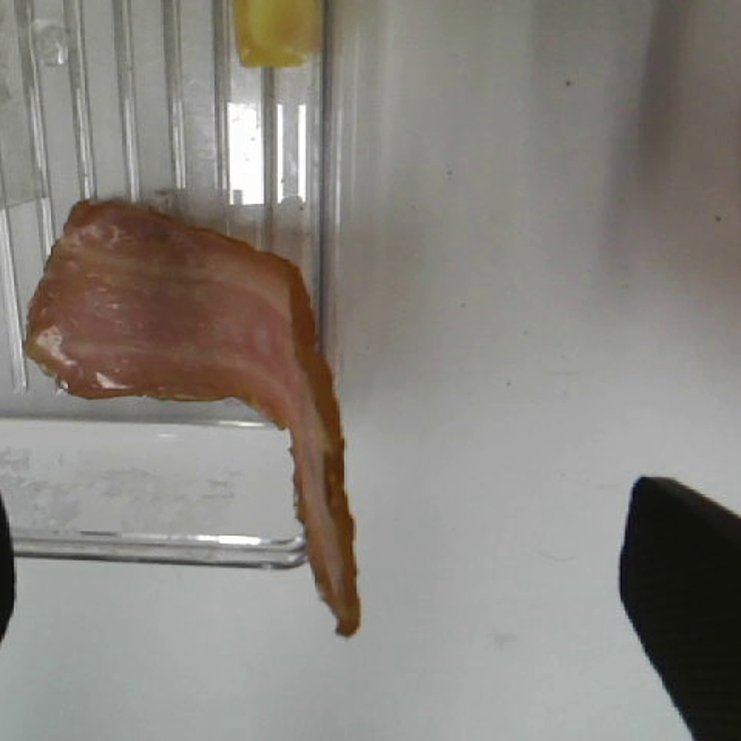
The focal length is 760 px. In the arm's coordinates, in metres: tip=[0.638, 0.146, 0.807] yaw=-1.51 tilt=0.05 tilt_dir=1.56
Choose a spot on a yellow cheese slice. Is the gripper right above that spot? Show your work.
Yellow cheese slice: at (277, 28)
Where the gripper would land: (316, 537)
Offset right in the image ≈ -0.011 m
Offset up in the image ≈ 0.076 m
Image right, in the arm's axes = (cos(yaw), sin(yaw)) = (cos(-1.51), sin(-1.51)) = (0.061, -0.998)
Image up, in the arm's axes = (-sin(yaw), cos(yaw)) = (0.998, 0.061)
Move = offset right * image right + offset up * image up = -0.011 * (0.061, -0.998) + 0.076 * (0.998, 0.061) = (0.075, 0.016) m
New position = tip + move = (0.638, 0.146) + (0.075, 0.016) = (0.713, 0.162) m
Distance to move = sqrt(0.075^2 + 0.016^2) = 0.077 m
Lined up (within 0.02 m)? 0.077 >= 0.02, so no
